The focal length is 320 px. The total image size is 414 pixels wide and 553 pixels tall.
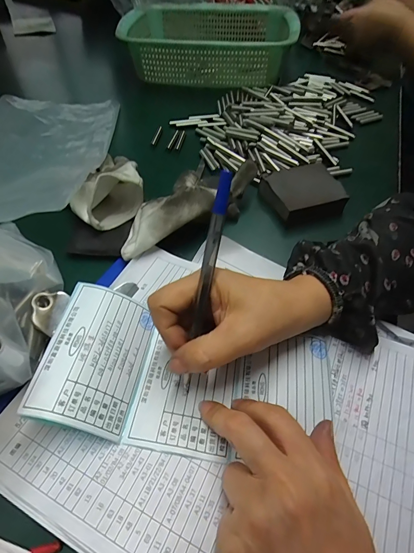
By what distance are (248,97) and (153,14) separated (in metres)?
0.288

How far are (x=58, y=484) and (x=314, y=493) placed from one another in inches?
5.73

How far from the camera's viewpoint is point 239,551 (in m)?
0.142

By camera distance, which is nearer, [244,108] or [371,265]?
[371,265]

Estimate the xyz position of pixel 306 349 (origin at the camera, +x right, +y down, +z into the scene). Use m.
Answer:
(0.076, 0.056, 0.245)

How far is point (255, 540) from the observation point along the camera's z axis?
0.142 m

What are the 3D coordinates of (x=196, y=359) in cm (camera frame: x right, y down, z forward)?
(-0.6, 4.9, 19.0)

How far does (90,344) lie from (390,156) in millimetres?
451

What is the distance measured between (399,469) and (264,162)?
1.112 ft

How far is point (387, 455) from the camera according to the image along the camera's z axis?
0.205 metres

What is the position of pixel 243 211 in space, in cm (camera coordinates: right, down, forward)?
(4.2, -7.6, 37.0)

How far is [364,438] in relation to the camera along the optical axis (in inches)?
8.36

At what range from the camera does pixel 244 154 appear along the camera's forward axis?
1.348 feet

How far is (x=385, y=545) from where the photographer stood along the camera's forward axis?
0.584 ft

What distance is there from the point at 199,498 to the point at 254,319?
0.362ft

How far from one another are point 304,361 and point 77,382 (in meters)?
0.160

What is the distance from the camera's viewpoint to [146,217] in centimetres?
29.7

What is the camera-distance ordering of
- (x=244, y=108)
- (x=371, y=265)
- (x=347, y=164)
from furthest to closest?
1. (x=244, y=108)
2. (x=347, y=164)
3. (x=371, y=265)

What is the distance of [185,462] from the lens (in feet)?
0.658

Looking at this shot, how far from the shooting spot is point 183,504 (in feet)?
0.611

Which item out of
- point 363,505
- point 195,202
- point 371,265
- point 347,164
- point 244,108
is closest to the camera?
point 363,505

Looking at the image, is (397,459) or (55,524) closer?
(55,524)

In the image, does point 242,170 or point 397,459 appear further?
point 242,170
